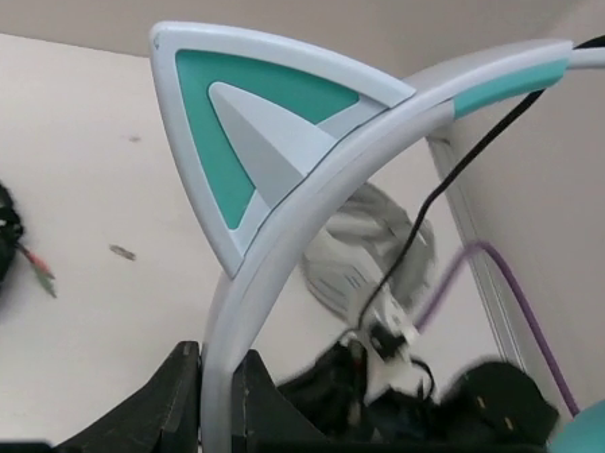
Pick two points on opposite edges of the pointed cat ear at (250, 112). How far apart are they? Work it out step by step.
Physical span ≈ 4.0 cm
Opposite edges: (160, 24), (310, 171)
Span in the image = √((310 - 160)² + (171 - 24)²) = 210 px
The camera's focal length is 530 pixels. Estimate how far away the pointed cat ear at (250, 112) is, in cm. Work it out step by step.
Depth = focal length × physical span / span in the image = 530 × 4.0 / 210 = 10.1 cm
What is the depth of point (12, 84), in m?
0.648
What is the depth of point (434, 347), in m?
0.751
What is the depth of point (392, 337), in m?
0.378
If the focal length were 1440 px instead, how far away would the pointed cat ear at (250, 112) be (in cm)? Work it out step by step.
Depth = focal length × physical span / span in the image = 1440 × 4.0 / 210 = 27.4 cm
